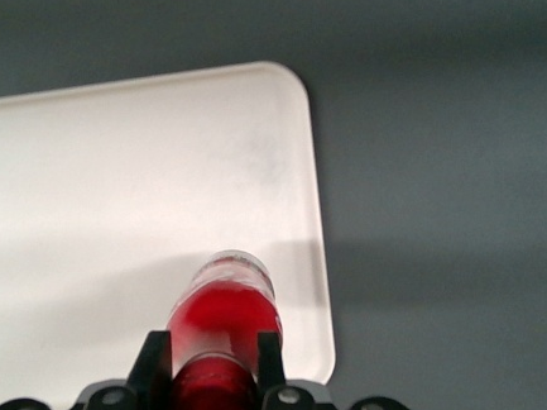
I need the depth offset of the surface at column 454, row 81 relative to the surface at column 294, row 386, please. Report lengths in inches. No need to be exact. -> 10
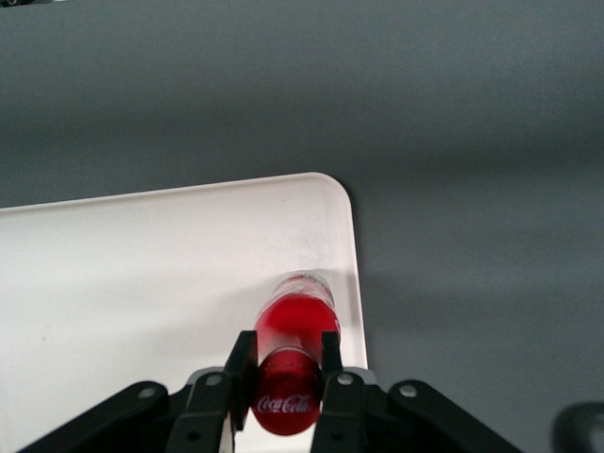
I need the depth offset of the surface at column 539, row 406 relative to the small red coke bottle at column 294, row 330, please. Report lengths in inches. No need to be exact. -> 6
